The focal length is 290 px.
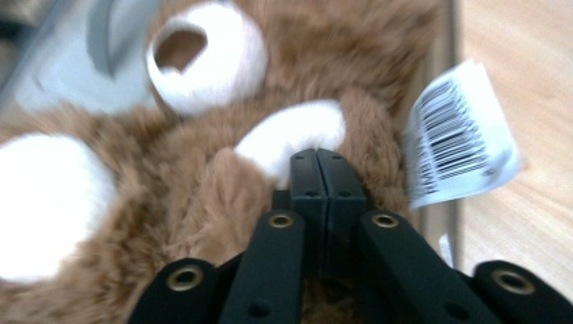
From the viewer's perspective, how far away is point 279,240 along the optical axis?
65 mm

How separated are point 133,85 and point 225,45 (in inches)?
7.10

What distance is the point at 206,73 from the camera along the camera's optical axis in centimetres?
13.8

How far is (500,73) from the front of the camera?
246mm

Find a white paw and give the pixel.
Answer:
[291,135]

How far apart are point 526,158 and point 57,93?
405 mm

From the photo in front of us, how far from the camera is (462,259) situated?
196 millimetres

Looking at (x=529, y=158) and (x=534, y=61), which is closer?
(x=529, y=158)

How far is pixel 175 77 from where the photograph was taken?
13.9 cm

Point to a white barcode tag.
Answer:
[458, 135]

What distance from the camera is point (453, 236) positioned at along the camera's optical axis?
0.201 m

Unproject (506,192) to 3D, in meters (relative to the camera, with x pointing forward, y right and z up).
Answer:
(0.209, 0.158, -0.022)

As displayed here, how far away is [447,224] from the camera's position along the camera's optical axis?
0.205 metres

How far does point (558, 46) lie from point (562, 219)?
6.07 inches

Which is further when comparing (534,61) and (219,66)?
(534,61)

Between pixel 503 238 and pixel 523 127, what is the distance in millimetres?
91

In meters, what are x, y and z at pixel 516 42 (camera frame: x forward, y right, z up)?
(0.256, 0.203, 0.105)

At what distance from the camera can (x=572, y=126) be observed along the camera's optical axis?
0.734 ft

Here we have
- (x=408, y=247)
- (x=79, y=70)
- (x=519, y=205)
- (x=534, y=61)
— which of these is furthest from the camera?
(x=79, y=70)
